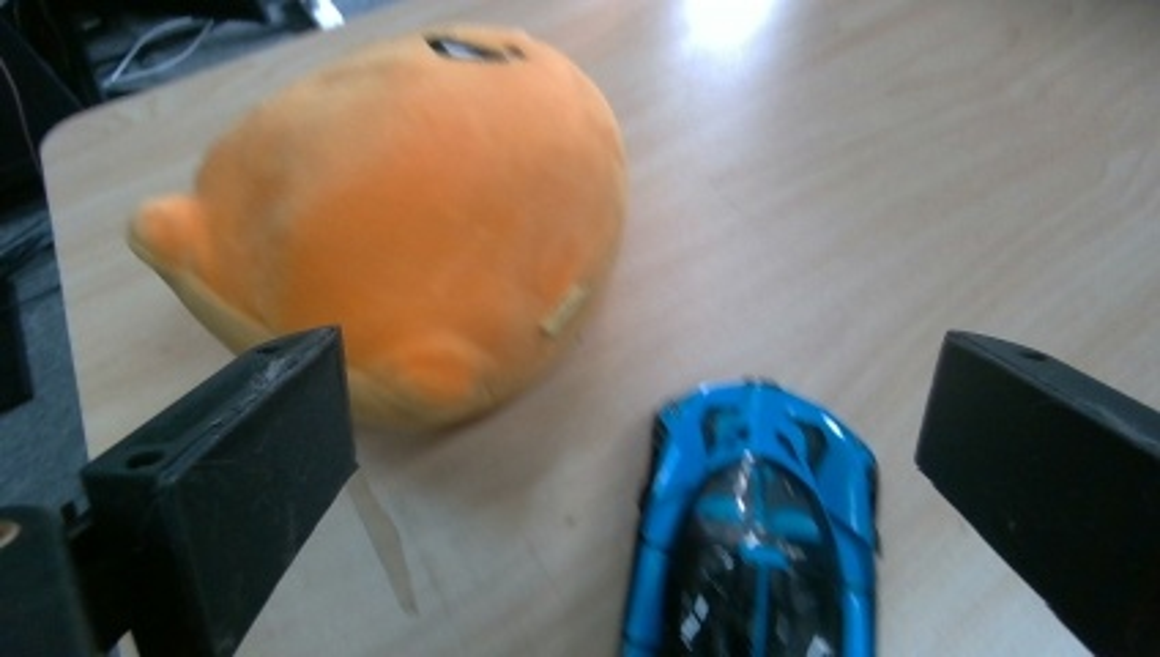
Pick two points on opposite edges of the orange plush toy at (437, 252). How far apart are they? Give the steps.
Actual span ≈ 11.3 cm
Edge pixels: (293, 86), (541, 371)
Span in the image = √((541 − 293)² + (371 − 86)²) = 378 px
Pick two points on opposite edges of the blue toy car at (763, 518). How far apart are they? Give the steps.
Actual span ≈ 6.4 cm
Edge pixels: (641, 518), (874, 518)
Span in the image = 874 − 641 = 233 px
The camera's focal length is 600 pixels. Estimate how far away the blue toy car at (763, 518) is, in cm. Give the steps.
Distance = focal length × actual span / span in the image = 600 × 6.4 / 233 = 16.5 cm
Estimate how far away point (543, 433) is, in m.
0.209
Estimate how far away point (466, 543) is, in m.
0.190
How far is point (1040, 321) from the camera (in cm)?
22.2
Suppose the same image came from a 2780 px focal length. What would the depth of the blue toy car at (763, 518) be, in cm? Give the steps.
Distance = focal length × actual span / span in the image = 2780 × 6.4 / 233 = 76.4 cm
